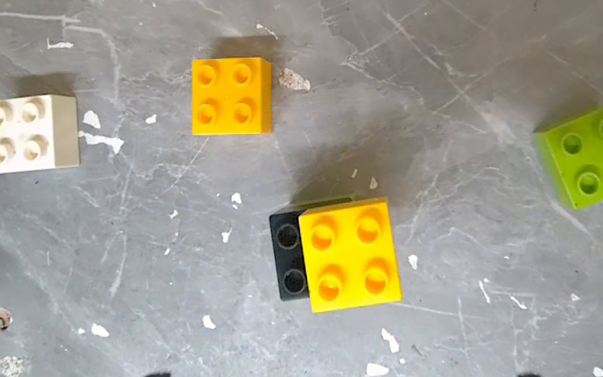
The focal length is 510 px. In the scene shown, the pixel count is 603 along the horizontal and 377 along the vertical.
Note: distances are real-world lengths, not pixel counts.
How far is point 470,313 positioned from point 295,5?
0.154 m

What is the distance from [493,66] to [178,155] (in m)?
0.153

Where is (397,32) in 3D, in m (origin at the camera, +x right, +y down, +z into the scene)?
(0.045, -0.068, 0.230)

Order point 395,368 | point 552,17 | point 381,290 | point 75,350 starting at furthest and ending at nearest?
1. point 75,350
2. point 395,368
3. point 552,17
4. point 381,290

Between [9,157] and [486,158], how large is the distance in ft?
0.707

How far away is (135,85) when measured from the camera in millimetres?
254

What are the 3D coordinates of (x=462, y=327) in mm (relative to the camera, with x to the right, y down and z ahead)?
(73, 56, 236)

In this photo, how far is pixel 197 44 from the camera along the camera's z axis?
247 millimetres

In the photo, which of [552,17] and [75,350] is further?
[75,350]

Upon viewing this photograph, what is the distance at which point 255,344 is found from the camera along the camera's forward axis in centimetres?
25.4

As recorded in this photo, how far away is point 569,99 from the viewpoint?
0.220 metres

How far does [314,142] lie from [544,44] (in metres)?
0.112

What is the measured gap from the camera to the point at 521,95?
8.78 inches

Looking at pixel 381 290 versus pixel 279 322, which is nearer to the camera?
pixel 381 290

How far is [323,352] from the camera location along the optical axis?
9.77 inches

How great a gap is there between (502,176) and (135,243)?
17.5 cm

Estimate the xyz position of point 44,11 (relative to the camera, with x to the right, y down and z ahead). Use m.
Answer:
(-0.129, -0.084, 0.259)

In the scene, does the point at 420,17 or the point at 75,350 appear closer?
the point at 420,17

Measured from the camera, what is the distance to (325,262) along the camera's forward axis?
0.602ft

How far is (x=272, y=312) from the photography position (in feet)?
0.823

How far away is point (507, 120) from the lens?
0.738 ft

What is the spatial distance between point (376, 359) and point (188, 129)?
13.3cm

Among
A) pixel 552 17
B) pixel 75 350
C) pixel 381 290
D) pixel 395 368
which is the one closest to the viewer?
pixel 381 290
